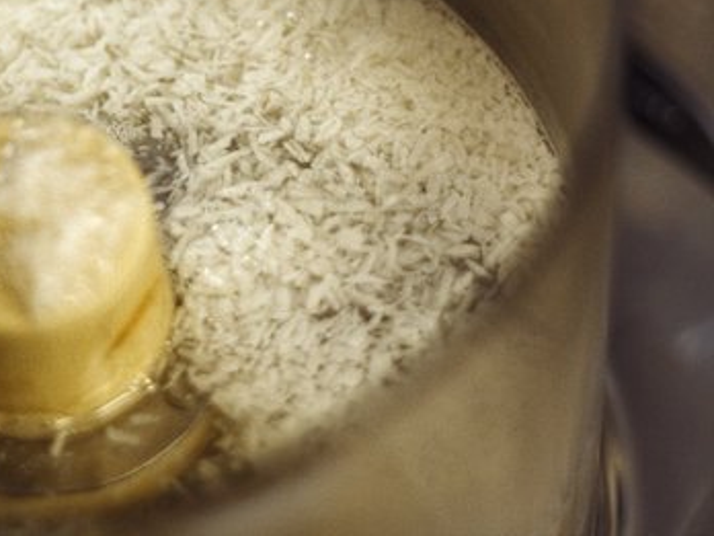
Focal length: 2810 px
[request] Checking: how far is the cream-colored plastic hub seen at x=31, y=276 from my camera right now?
A: 13.7 centimetres
B: 40.3 centimetres
C: 23.5 centimetres
[reply] B
